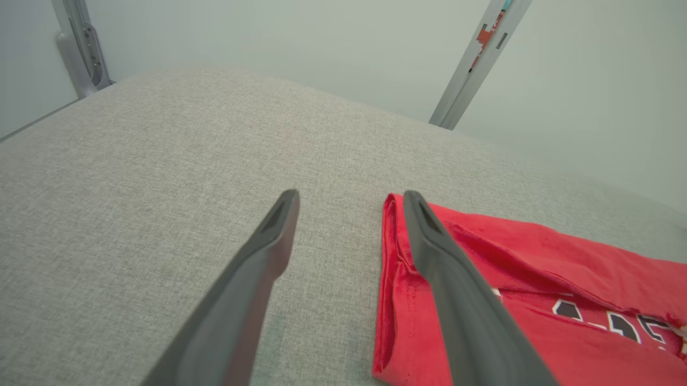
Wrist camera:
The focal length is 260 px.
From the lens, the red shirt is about 201 mm away.
